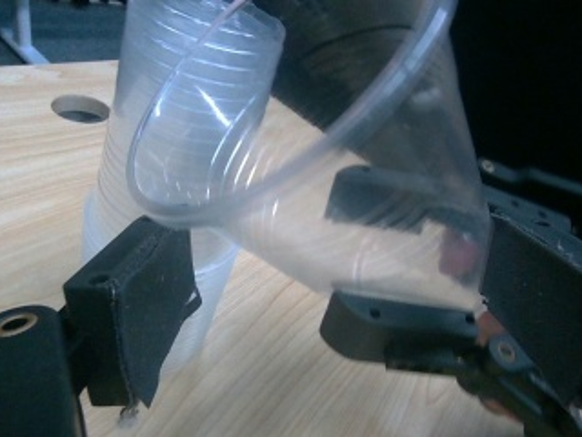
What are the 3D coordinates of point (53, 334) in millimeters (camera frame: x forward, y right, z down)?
(64, -38, 19)

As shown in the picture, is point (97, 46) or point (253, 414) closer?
point (253, 414)

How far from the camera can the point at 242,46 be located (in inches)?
4.66

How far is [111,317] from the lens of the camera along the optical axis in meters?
0.067

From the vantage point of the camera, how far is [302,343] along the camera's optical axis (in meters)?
0.269

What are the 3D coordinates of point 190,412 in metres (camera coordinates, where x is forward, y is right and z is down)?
(0.211, -0.054, 0.104)

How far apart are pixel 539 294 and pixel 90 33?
2.309m

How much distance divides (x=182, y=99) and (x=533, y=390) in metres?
0.128

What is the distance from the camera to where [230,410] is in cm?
21.9

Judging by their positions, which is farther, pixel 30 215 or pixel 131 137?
pixel 30 215

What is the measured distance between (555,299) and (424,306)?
3.7cm

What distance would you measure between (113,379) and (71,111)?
15.59 inches

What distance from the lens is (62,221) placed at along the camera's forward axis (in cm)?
27.5

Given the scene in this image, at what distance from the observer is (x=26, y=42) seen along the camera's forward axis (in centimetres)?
154.2

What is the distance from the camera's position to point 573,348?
7.0 cm

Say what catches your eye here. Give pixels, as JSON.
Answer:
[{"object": "single clear plastic cup", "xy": [326, 181]}]

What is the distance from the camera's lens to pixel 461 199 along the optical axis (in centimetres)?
10.2

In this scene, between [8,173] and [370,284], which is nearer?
[370,284]
